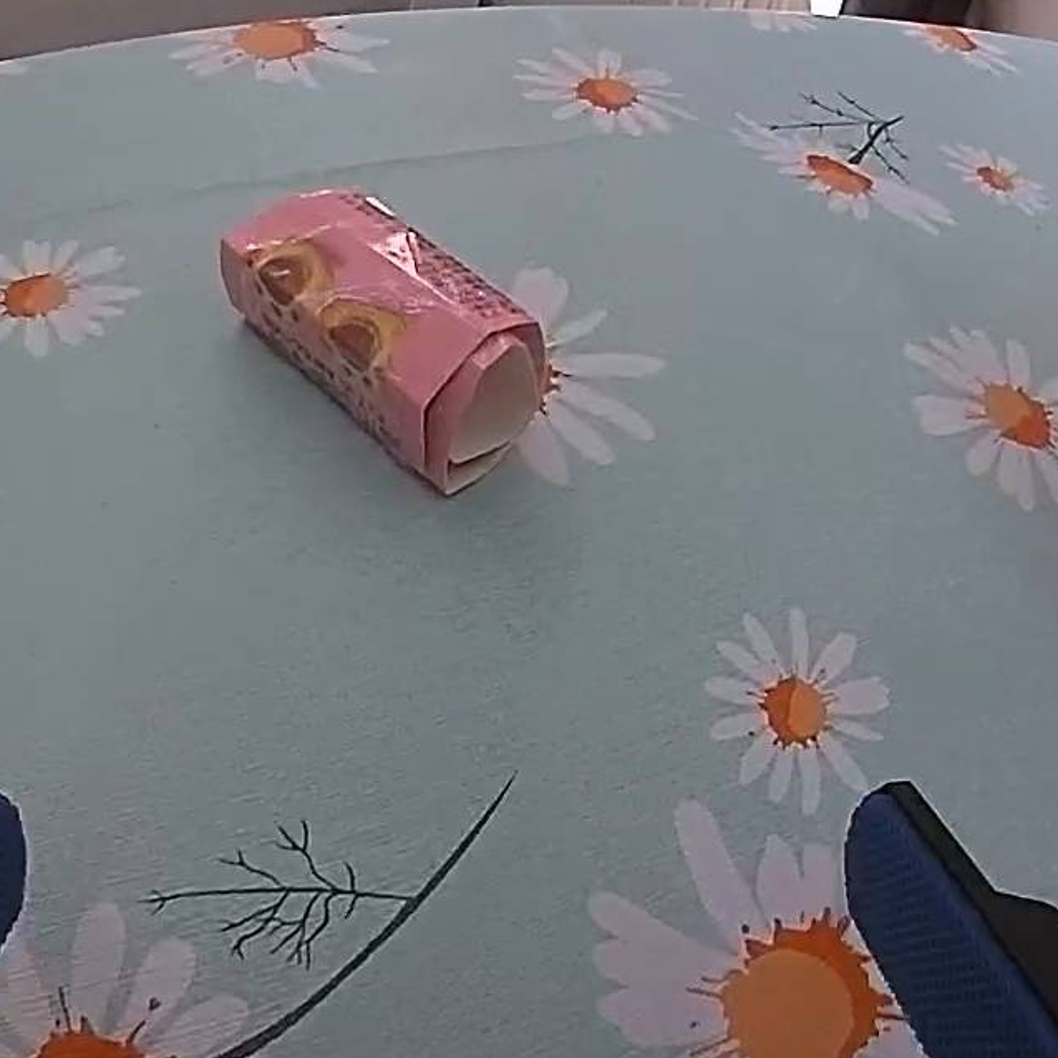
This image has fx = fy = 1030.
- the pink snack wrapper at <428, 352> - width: 1.3 inches
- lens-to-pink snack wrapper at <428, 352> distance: 6.7 inches
